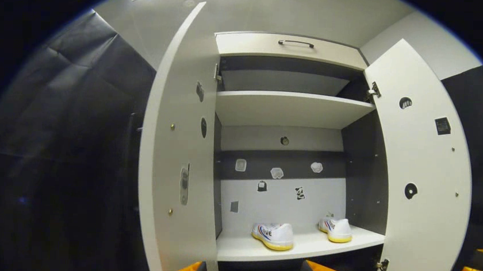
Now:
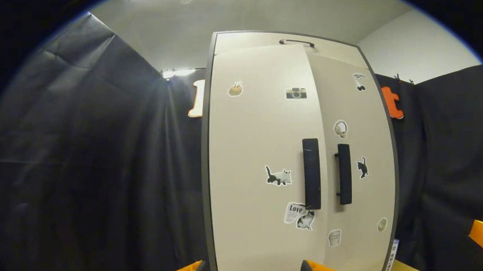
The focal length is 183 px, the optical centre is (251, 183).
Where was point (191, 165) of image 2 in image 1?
hidden
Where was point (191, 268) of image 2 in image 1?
on the gripper
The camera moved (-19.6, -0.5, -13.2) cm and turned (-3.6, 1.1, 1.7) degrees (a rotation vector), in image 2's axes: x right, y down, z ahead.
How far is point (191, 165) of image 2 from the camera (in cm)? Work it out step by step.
Same point in image 1: hidden, so can't triangulate
Depth: about 74.9 cm
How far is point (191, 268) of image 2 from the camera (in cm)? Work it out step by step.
Same point in image 1: it moves with the camera, so can't triangulate
Depth: about 12.4 cm
